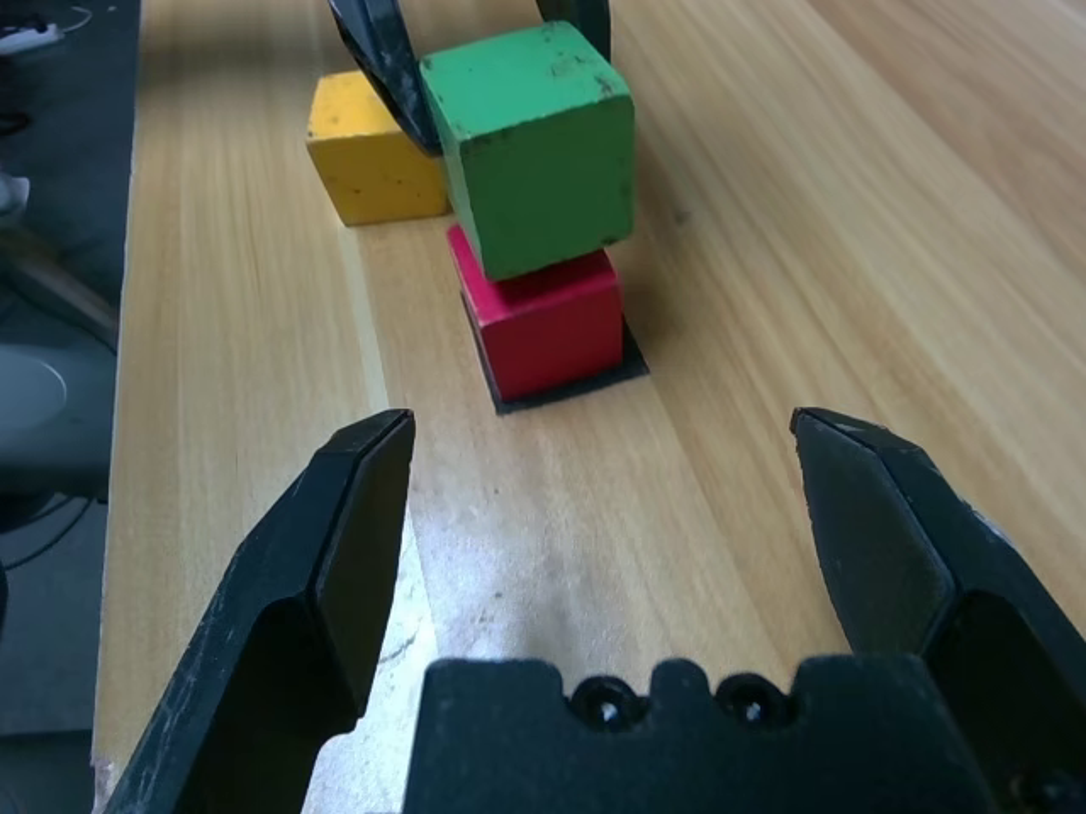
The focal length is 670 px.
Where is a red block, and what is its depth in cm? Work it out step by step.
Position in the image: (540, 312)
Edge pixels: (469, 317), (619, 279)
Size in the image = sqrt((619 - 469)^2 + (317 - 279)^2) = 155 px
True size ≈ 4.1 cm
Distance from the camera = focal length * true size / size in the image = 670 * 4.1 / 155 = 17.7 cm
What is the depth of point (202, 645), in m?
0.072
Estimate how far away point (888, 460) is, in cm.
9.4
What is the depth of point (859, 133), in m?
0.255
